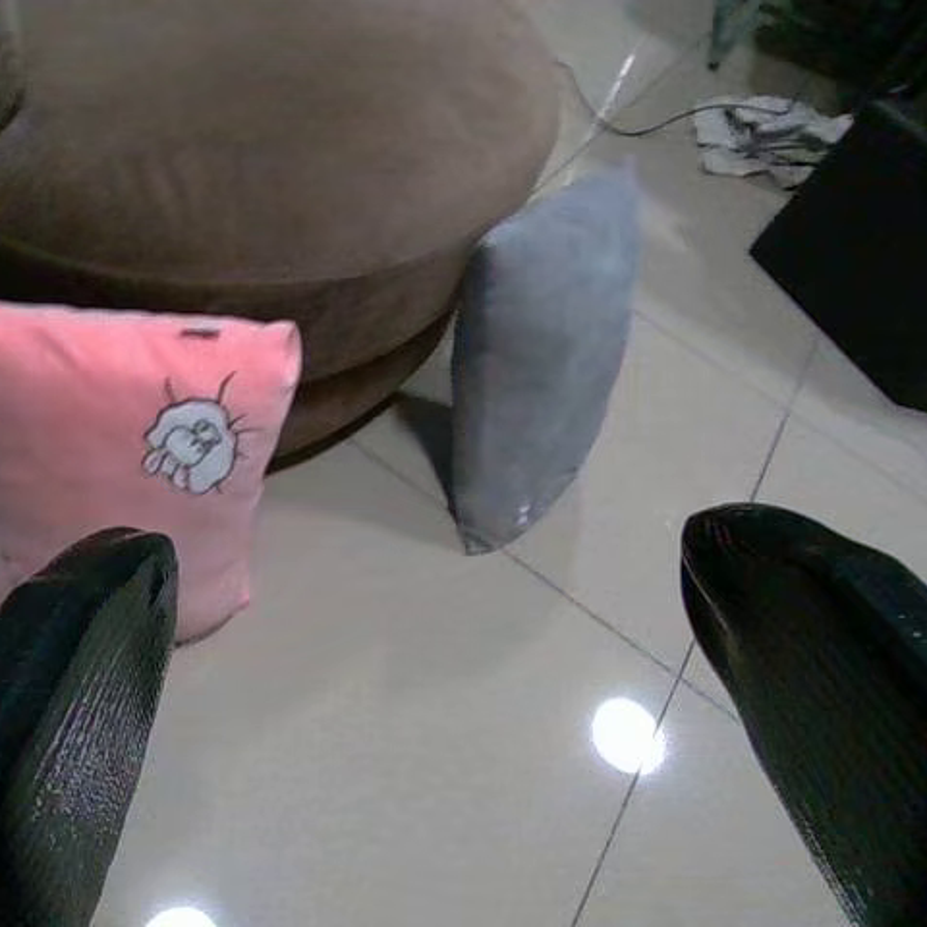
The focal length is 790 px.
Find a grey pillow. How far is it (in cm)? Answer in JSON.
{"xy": [537, 356], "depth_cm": 75.7}
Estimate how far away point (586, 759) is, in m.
0.808
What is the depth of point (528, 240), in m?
0.699
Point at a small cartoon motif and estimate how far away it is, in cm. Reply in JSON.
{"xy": [194, 441], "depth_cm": 56.9}
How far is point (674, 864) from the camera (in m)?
0.767
